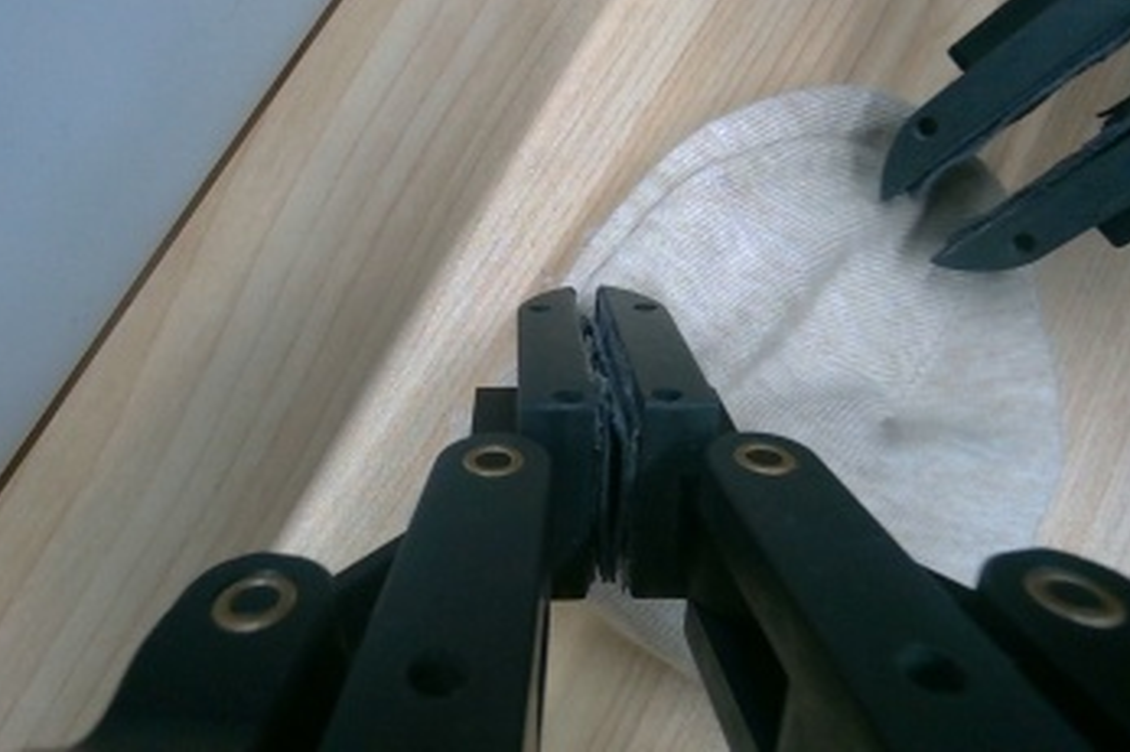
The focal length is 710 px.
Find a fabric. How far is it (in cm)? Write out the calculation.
Pixel: (877, 356)
Edge pixels: (676, 150), (1060, 452)
Apparent size = √((1060 − 676)² + (452 − 150)²) = 489 px
Physical size ≈ 7.2 cm
Depth = focal length × physical size ÷ apparent size = 710 × 7.2 ÷ 489 = 10.5 cm
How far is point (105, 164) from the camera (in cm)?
9.8
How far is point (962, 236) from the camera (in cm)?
10.2
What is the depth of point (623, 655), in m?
0.115
